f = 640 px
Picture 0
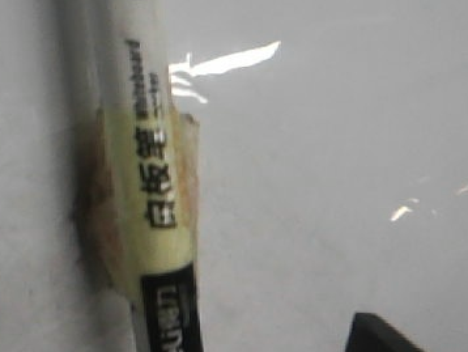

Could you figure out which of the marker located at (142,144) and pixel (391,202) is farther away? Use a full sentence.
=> Between pixel (391,202) and the marker located at (142,144), the one that lies farther from the camera is pixel (391,202).
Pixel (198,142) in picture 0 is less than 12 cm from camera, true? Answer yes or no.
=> No
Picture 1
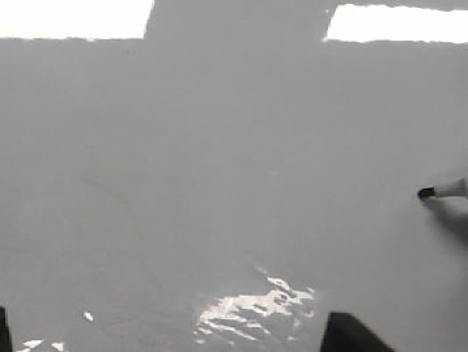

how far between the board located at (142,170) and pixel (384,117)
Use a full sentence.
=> The real-world distance between the board located at (142,170) and pixel (384,117) is approximately 14.1 cm.
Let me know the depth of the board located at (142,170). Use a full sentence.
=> The estimated depth of the board located at (142,170) from the camera is 25.3 cm.
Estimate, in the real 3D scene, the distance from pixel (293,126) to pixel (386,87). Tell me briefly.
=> The distance of pixel (293,126) from pixel (386,87) is about 6.8 cm.
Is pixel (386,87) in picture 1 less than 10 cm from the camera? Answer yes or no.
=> No
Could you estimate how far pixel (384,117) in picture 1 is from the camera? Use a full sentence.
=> From where the picture was taken, pixel (384,117) in picture 1 is about 33.4 cm away.
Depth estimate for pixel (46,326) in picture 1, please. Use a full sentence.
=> Judging by eye, pixel (46,326) in picture 1 is 22.1 cm from the camera.
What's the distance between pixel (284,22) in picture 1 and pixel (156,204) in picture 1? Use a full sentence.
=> The distance from pixel (284,22) in picture 1 to pixel (156,204) in picture 1 is 11.6 cm.
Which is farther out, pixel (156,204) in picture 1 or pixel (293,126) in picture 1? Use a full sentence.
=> Of pixel (156,204) in picture 1 and pixel (293,126) in picture 1, the more remote from the camera is pixel (293,126) in picture 1.
